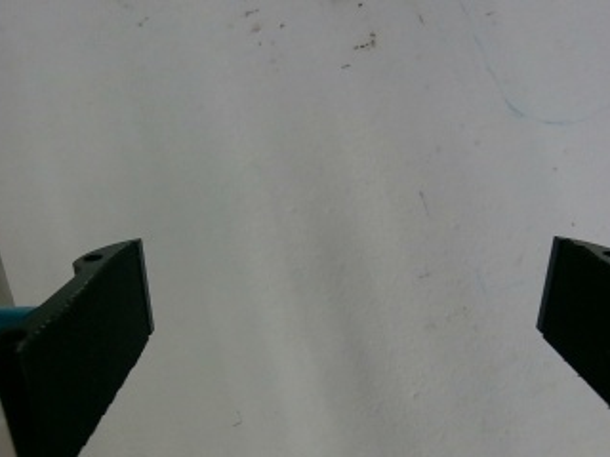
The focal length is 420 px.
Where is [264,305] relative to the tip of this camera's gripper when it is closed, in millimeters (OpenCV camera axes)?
(-29, 36, 113)

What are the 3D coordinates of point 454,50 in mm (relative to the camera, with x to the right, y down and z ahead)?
(85, -101, 235)

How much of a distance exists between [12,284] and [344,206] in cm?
19.2

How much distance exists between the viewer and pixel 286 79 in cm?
23.6

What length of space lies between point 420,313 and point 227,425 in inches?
4.70

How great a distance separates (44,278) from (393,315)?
7.67 inches

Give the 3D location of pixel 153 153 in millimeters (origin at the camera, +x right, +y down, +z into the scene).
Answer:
(-86, -43, 234)

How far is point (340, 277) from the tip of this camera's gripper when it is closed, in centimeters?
11.6

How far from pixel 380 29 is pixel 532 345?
193mm

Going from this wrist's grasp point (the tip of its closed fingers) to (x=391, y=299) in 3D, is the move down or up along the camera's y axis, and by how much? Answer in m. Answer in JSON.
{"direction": "down", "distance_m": 0.032}

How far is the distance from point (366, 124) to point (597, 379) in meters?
0.175

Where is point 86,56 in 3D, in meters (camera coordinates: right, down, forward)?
(-0.128, -0.101, 0.240)

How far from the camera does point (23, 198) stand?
234mm

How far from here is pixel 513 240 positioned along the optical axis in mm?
225

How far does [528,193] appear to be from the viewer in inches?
8.94

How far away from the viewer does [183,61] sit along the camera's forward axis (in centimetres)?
23.8

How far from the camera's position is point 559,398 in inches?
8.56

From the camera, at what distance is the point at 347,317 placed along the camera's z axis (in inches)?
8.82

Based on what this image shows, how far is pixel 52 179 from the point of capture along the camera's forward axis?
235mm

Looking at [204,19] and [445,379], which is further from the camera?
[204,19]

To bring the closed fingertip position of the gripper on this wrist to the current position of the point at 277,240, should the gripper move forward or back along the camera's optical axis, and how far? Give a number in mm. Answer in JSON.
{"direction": "forward", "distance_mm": 116}

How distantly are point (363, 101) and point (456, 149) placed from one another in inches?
2.29

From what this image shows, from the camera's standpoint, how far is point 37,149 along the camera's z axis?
0.775 feet

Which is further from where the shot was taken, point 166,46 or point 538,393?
point 166,46
